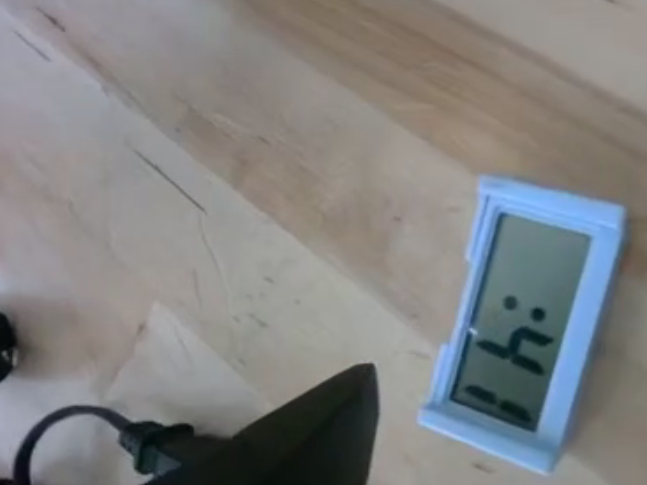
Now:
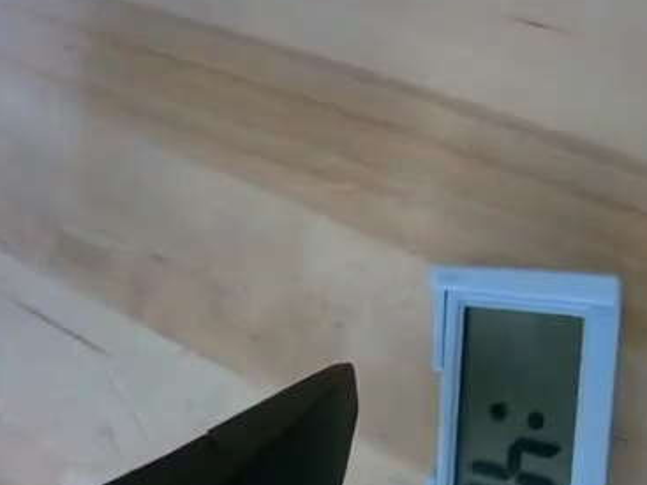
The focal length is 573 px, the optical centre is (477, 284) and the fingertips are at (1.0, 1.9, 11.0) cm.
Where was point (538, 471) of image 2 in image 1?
[531, 356]
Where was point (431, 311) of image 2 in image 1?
[473, 210]
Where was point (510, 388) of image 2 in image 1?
[523, 285]
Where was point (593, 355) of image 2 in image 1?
[592, 268]
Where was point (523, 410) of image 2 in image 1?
[529, 305]
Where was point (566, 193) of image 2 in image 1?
[600, 139]
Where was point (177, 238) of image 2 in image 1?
[282, 127]
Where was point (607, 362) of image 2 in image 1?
[602, 276]
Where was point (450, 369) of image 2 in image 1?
[478, 260]
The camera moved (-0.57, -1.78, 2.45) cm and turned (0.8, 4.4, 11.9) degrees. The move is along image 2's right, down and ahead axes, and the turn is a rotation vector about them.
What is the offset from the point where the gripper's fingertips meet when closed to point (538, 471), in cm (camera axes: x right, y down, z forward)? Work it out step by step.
In image 1: (531, 356)
Lens distortion: small
Corrected for the turn = (531, 356) rotated by (-0.8, -4.4, -11.9) degrees = (502, 356)
Shift in y = 356 − 471 = -115 px
Pixels from centre = 356 − 284 = 72 px
Depth = (focal length × move down − pixels from centre × move ahead) / shift = (573 × (-1.78) − 72 × 2.45) / (-115) = (-1019.94 − 176.4) / (-115) = -1196.34 / (-115) = 10.4 cm
Right of the camera = (x − centre x) × depth / focal length = (538 − 477) × 10.4 / 573 = 1.1 cm
Down from the camera = (y − centre y) × depth / focal length = (471 − 284) × 10.4 / 573 = 3.4 cm
From the fingertips = (right, down, depth) − fingertips = (1.1, 3.4, 10.4) − (1.0, 1.9, 11.0) = (0.1, 1.5, -0.6) cm
Between the fingers? maybe
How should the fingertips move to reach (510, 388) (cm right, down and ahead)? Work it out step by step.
In image 1: (523, 285)
Lens distortion: small
Corrected for the turn = (523, 285) rotated by (-0.8, -4.4, -11.9) degrees = (479, 288)
Shift in y = 288 − 388 = -100 px
Pixels from centre = 288 − 284 = 4 px
Depth = (focal length × move down − pixels from centre × move ahead) / shift = (573 × (-1.78) − 4 × 2.45) / (-100) = (-1019.94 − 9.8) / (-100) = -1029.74 / (-100) = 10.3 cm
Right of the camera = (x − centre x) × depth / focal length = (510 − 477) × 10.3 / 573 = 0.6 cm
Down from the camera = (y − centre y) × depth / focal length = (388 − 284) × 10.3 / 573 = 1.9 cm
From the fingertips = (right, down, depth) − fingertips = (0.6, 1.9, 10.3) − (1.0, 1.9, 11.0) = (-0.4, 0.0, -0.7) cm
Between the fingers? yes
